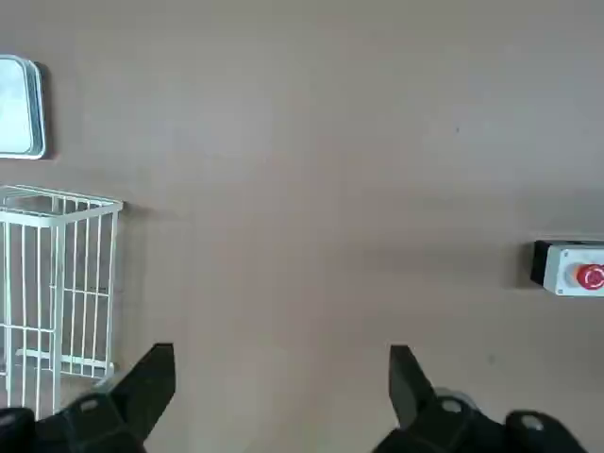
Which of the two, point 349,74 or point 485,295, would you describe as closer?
point 349,74

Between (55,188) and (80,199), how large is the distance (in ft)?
0.173

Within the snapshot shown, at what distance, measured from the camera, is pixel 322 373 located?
0.648 meters

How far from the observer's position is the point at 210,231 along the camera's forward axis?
1.980 feet

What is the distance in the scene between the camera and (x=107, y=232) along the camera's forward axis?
0.604 metres

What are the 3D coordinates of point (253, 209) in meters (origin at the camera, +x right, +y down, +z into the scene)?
(-0.081, -0.035, 0.595)

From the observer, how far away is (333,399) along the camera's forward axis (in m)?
0.657

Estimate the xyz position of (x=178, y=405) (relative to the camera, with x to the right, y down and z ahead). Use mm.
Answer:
(-229, 319, 668)

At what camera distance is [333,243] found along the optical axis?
1.978 ft

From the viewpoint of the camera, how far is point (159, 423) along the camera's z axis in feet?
2.218

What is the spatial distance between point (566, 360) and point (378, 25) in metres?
0.641

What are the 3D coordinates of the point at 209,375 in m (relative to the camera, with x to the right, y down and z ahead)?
(-0.170, 0.257, 0.654)

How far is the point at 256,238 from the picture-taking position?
604 millimetres

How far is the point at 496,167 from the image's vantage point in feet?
1.883

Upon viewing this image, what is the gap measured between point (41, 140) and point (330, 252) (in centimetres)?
48.9

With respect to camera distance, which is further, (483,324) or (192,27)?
(483,324)

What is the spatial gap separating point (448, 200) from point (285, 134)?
0.280m

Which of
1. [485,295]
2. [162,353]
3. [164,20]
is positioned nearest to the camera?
[162,353]

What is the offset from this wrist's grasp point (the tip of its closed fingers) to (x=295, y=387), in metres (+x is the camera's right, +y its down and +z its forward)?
(-0.006, 0.229, 0.499)

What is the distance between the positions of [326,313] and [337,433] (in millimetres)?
237

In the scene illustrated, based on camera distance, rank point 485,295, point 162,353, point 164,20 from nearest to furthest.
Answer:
1. point 162,353
2. point 164,20
3. point 485,295

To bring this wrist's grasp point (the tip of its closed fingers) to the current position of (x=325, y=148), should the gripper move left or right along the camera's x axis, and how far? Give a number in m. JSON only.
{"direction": "right", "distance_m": 0.042}

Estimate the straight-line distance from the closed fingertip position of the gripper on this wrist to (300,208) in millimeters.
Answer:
446

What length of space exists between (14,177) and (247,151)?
1.271 feet

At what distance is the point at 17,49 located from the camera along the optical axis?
55.7 cm

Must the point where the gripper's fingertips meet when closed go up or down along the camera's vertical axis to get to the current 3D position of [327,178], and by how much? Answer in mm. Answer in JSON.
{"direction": "up", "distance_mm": 135}

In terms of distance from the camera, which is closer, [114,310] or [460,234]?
[460,234]
